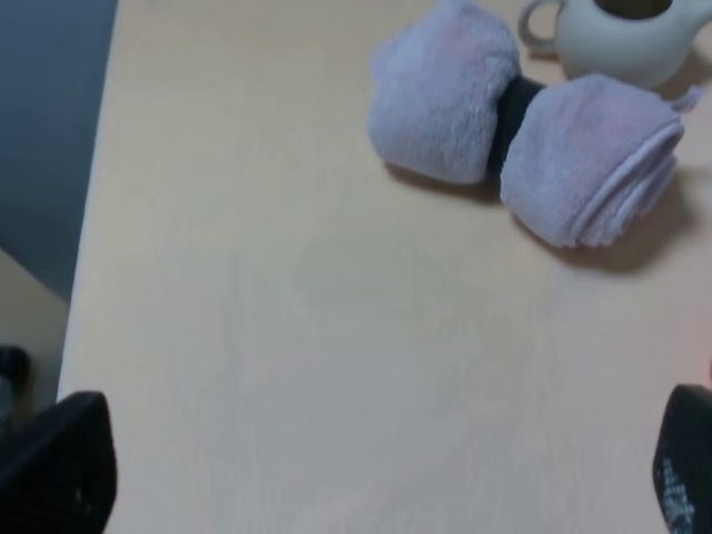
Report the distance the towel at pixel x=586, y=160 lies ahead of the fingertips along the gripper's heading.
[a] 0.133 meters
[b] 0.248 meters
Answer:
b
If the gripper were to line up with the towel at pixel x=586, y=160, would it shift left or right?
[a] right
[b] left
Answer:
a
